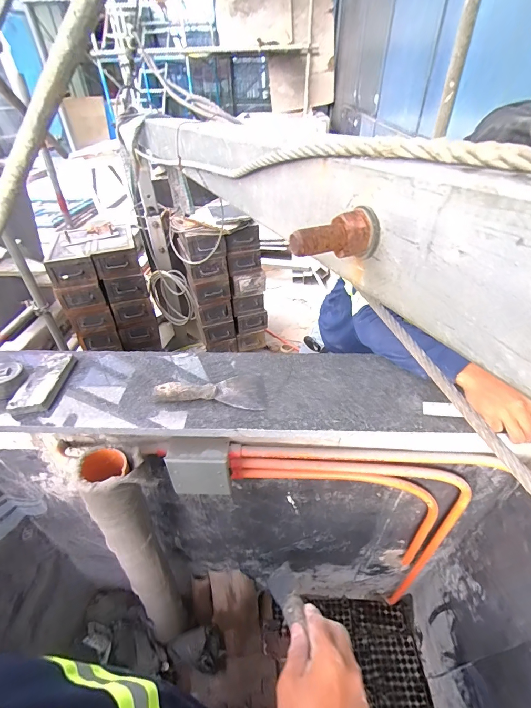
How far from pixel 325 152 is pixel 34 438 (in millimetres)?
756

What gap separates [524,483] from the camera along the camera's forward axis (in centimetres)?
17.9

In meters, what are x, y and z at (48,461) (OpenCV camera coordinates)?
(-0.488, 0.243, 0.734)

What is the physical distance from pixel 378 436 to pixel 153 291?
168.6 centimetres

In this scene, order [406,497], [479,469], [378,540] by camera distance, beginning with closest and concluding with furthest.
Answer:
[479,469] → [406,497] → [378,540]

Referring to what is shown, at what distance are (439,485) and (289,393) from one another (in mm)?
414

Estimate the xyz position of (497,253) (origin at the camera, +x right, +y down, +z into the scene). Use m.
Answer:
(0.096, -0.041, 0.137)

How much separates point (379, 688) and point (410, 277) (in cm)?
150.6

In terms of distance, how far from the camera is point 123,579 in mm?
1221

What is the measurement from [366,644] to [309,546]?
57.3 centimetres

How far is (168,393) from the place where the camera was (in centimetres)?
58.8

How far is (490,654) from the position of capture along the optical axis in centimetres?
75.1

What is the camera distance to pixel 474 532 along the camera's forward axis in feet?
2.70

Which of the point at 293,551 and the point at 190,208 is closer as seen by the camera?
the point at 293,551

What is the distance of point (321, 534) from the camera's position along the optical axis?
90.1 centimetres

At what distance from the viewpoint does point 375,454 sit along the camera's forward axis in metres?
0.64

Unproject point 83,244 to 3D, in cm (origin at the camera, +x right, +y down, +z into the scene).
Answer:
(-104.2, -62.0, 192.4)

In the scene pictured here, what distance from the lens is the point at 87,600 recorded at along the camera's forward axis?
1180 mm

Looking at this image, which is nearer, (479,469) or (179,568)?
(479,469)

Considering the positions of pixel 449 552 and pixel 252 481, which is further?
pixel 449 552

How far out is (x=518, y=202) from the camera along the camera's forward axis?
0.13 meters

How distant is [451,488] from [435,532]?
0.19 metres

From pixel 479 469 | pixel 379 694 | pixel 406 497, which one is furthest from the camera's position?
pixel 379 694
